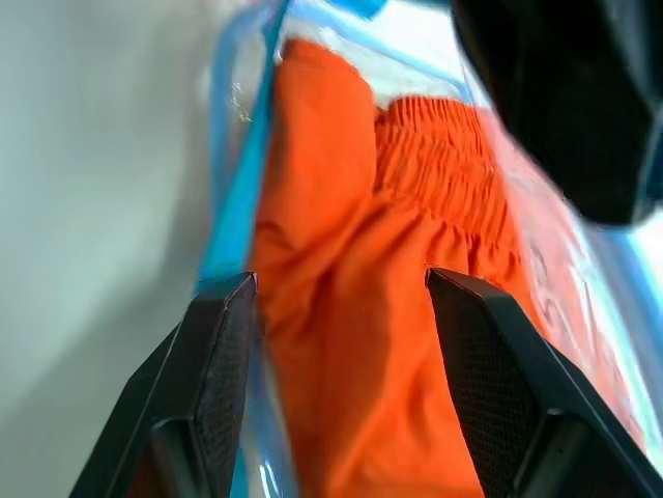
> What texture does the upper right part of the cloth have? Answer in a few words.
Gathered, elastic-like ruffles
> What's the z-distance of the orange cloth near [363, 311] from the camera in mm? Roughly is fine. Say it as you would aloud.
One hundred six millimetres.
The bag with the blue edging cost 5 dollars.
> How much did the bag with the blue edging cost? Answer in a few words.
5 dollars
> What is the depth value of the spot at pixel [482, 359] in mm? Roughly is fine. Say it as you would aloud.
Seventy-two millimetres.
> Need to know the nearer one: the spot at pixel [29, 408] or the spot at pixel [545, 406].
The spot at pixel [545, 406].
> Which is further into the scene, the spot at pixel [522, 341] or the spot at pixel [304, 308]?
The spot at pixel [304, 308].
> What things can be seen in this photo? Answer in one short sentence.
A gathered piece of cloth, a clear plastic bag with blue edging, a pale surface, two dark gripper fingers and a blurry black object at the top right are in view.
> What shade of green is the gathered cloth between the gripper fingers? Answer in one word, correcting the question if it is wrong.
Orange
